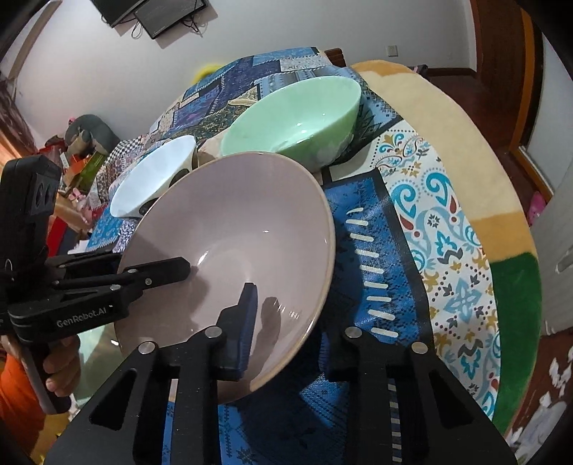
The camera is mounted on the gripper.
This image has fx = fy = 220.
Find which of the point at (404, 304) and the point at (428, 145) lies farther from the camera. the point at (428, 145)
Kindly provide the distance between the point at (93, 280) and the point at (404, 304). 0.178 m
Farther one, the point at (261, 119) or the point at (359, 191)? the point at (261, 119)
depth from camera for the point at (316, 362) 0.098 m
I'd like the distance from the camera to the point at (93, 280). 0.098 m
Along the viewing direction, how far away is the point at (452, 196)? 0.104 m
